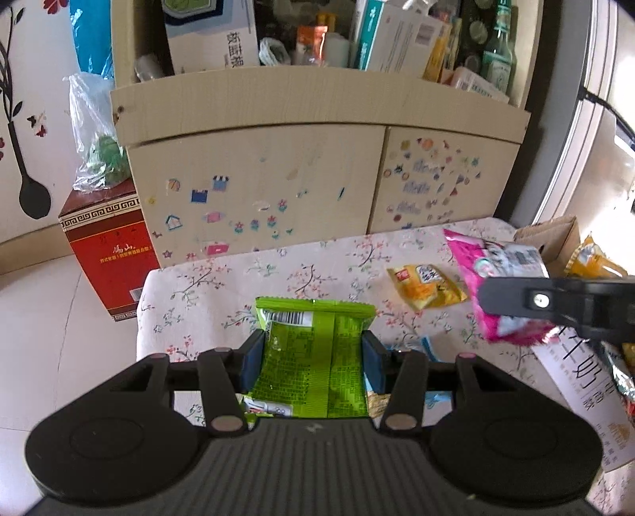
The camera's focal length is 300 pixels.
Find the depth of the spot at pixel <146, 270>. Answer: 20 inches
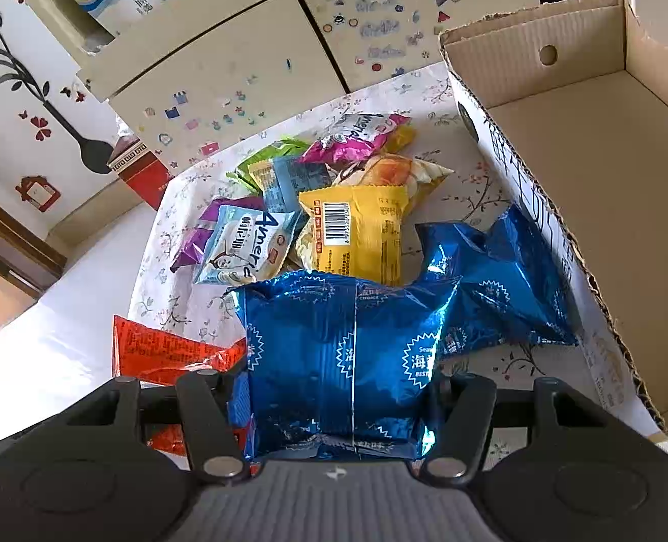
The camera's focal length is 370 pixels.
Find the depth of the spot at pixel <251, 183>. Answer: 14 inches
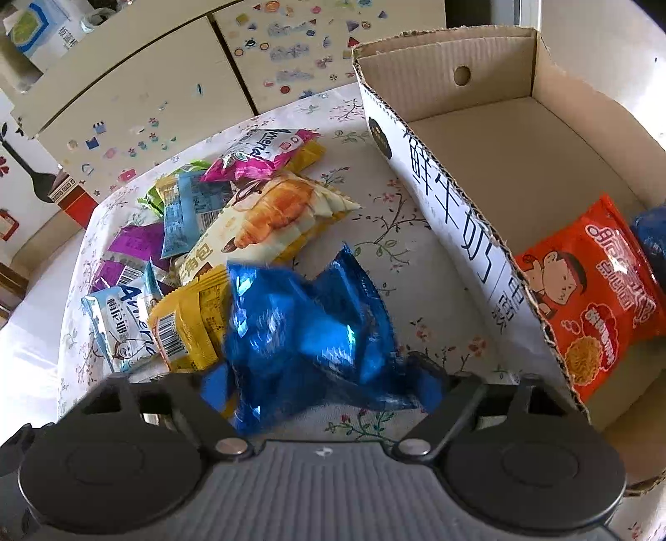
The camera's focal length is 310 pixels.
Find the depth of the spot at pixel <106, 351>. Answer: 8 inches
